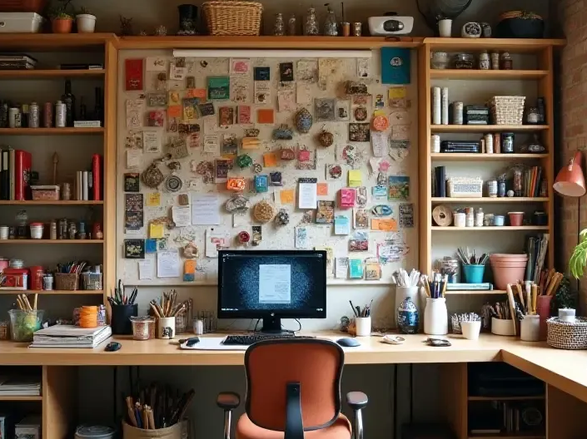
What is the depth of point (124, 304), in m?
3.752
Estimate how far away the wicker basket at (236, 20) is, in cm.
382.0
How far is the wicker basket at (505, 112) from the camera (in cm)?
385.9
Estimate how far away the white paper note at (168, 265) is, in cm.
393.9
